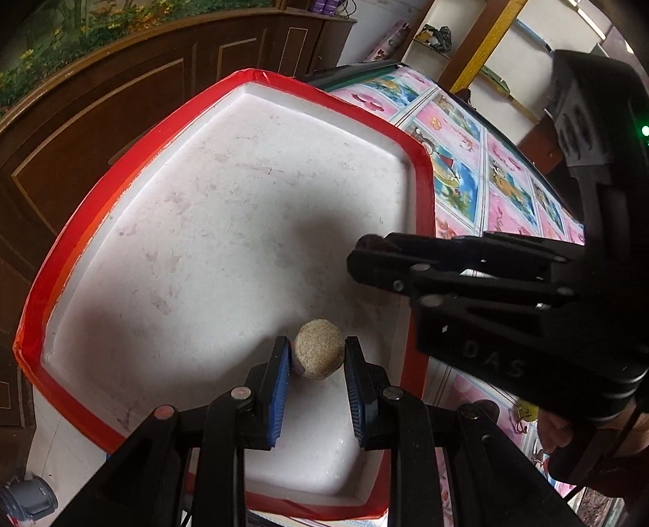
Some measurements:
From the viewpoint of this photo, the surface at (149, 384) is 9.6 cm away.
From the viewpoint of this photo, the surface at (284, 481) is 9.5 cm away.
From the viewpoint of this photo, the surface at (232, 100) is 20.7 cm away.
From the viewpoint of this photo, the surface at (309, 362) is 10.4 cm away.
